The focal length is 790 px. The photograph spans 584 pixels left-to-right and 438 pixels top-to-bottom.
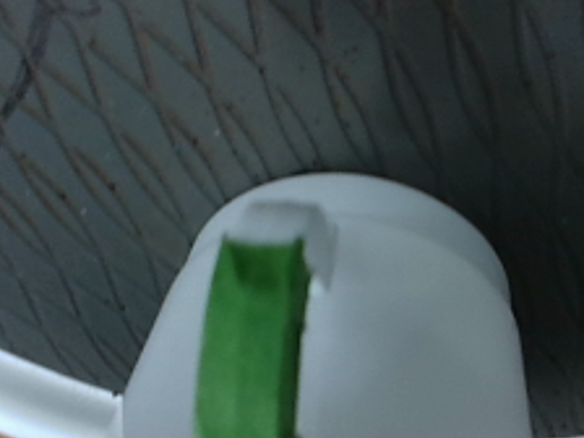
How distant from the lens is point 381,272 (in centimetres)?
12.2

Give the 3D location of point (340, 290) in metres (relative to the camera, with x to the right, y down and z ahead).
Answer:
(0.007, 0.011, 0.118)

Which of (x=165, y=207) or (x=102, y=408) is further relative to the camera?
(x=102, y=408)

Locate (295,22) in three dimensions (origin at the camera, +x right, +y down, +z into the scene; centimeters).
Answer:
(0.1, -2.9, 12.0)

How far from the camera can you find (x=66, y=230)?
0.157 metres

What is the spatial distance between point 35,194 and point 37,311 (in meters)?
0.034

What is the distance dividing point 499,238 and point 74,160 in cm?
7.7

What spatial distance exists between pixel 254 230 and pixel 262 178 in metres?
0.064

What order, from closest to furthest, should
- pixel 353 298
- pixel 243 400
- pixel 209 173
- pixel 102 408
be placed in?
pixel 243 400 < pixel 353 298 < pixel 209 173 < pixel 102 408

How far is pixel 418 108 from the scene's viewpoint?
4.97 inches

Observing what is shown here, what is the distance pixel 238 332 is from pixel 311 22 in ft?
0.208

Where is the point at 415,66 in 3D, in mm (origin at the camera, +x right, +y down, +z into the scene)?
(19, -23, 121)

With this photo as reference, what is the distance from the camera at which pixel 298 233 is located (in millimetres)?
78

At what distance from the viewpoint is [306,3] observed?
11.8cm

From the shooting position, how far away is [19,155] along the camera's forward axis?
0.480ft

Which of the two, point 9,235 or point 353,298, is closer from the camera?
point 353,298

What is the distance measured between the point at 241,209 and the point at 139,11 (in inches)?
1.47

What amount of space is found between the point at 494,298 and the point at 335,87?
4.4 centimetres

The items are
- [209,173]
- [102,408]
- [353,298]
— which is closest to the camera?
[353,298]

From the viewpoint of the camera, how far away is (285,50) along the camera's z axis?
0.405 feet

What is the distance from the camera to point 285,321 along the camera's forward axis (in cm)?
7.0

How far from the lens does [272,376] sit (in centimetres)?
6.8

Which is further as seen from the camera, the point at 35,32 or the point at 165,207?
the point at 165,207
